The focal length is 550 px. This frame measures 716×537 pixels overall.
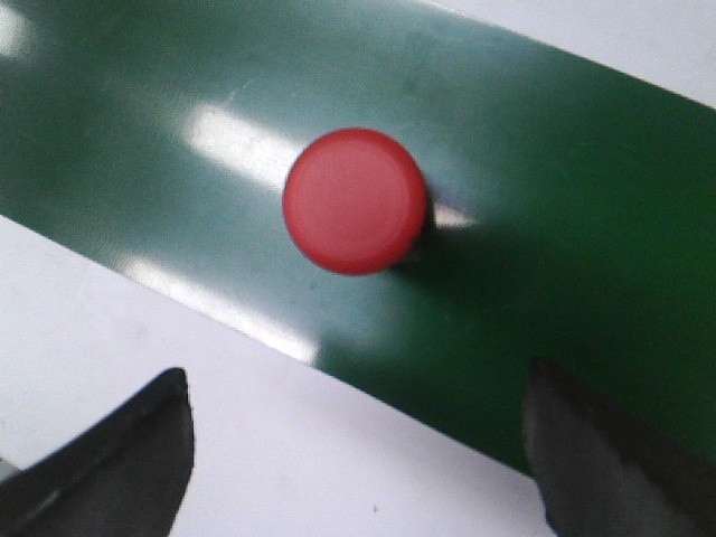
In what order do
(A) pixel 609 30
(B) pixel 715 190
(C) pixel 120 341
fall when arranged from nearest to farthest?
(B) pixel 715 190 → (A) pixel 609 30 → (C) pixel 120 341

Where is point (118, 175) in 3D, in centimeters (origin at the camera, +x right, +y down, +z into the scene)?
(-9.9, -3.4, 23.2)

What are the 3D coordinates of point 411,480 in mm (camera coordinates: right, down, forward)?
(29, 116, 287)

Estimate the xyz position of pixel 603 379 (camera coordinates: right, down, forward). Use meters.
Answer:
(0.092, 0.046, 0.206)

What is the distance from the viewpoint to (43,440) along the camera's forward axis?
0.316 meters

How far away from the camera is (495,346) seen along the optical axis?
0.211 meters

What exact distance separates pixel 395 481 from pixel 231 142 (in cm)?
18.9

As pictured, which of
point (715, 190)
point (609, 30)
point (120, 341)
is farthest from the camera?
point (120, 341)

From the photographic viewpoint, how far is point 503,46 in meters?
0.208

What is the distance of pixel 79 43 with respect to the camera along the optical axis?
23.5cm

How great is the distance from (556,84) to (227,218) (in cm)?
13.7

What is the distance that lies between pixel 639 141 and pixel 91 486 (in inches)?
7.96

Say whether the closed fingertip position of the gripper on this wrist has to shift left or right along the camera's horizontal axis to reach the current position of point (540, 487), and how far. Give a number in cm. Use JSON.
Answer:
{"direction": "right", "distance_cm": 3.3}

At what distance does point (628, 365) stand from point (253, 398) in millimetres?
186

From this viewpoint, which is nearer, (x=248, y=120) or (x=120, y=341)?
(x=248, y=120)

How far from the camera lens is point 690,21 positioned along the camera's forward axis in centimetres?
26.2

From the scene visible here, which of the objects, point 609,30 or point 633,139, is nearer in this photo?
point 633,139

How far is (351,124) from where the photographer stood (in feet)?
0.713

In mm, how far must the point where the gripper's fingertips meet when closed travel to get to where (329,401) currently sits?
183

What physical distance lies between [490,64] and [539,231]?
0.215 feet

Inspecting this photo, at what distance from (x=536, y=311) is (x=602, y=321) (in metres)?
0.024

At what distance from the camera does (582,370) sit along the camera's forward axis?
207mm

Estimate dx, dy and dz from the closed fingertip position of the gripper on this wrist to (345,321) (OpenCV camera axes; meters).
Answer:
(-0.007, -0.006, 0.103)

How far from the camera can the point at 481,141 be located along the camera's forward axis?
0.210 metres

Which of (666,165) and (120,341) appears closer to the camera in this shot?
(666,165)

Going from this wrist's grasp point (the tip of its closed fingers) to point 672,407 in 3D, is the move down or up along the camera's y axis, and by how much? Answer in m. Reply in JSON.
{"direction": "down", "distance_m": 0.024}

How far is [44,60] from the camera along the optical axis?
0.237 m
